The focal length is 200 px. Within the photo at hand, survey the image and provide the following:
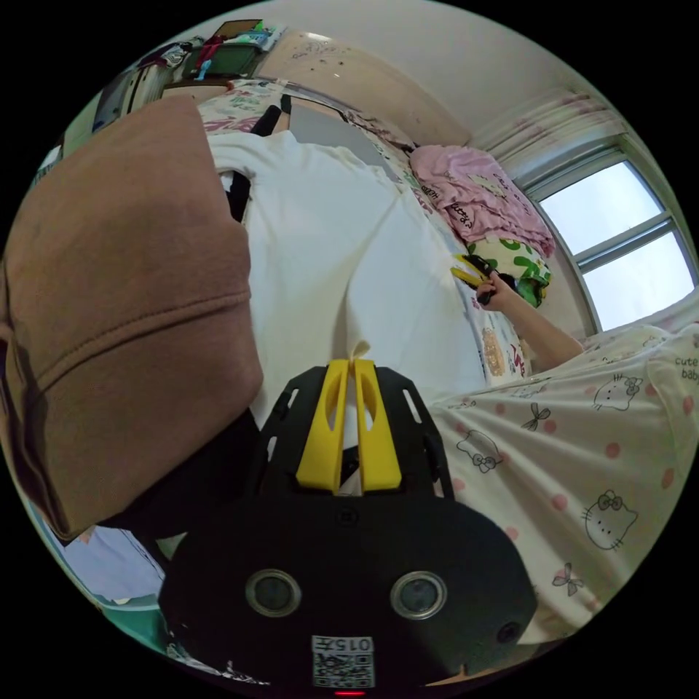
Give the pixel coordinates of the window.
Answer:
(626, 240)

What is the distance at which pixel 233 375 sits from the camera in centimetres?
10.8

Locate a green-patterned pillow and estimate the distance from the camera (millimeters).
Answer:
(520, 266), 684 millimeters

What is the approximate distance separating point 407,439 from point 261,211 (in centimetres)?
33.1

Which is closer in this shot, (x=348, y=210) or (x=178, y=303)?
(x=178, y=303)

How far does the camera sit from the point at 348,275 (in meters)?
0.294

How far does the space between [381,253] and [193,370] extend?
368 millimetres

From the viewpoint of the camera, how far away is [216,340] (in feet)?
0.318

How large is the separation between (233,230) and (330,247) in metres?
0.214

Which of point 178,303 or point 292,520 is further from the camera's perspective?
point 178,303

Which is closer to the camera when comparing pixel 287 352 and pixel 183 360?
pixel 183 360

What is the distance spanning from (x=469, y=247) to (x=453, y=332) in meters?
0.684

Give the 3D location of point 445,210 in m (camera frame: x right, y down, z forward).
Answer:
(0.434, -0.665, 0.735)

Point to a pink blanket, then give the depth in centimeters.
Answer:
(480, 196), 67.2 centimeters

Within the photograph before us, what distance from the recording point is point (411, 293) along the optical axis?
37.6cm

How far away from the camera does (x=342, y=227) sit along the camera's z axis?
0.320 metres

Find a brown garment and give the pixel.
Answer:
[124, 291]

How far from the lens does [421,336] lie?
1.161 feet

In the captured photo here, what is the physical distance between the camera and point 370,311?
0.298m

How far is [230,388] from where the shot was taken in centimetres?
10.6

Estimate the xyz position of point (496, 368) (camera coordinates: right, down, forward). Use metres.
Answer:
(0.493, 0.043, 0.588)

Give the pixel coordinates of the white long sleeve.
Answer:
[328, 233]
